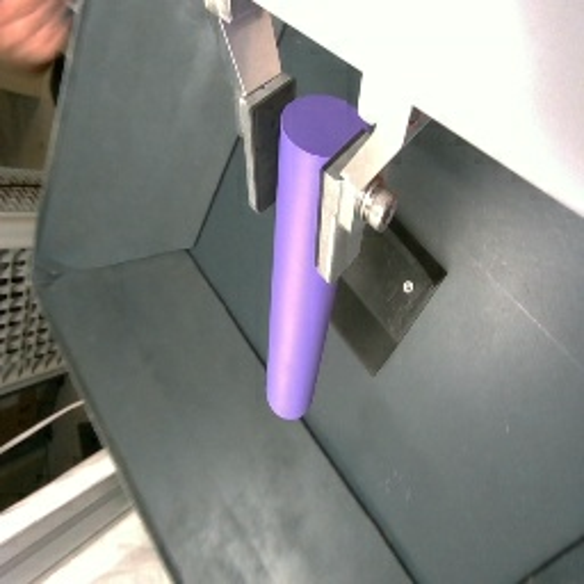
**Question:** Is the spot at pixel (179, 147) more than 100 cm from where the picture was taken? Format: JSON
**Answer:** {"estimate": false}

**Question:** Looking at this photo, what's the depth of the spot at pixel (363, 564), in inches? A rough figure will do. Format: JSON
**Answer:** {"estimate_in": 16}

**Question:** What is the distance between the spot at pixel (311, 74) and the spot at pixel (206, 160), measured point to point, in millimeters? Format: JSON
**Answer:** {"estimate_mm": 167}

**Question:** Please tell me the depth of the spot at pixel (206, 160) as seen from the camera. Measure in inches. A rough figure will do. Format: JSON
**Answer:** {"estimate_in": 19}

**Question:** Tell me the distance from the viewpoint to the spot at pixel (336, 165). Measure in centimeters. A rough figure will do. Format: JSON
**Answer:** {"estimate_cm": 11}

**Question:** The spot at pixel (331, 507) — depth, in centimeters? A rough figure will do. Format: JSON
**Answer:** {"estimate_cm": 43}

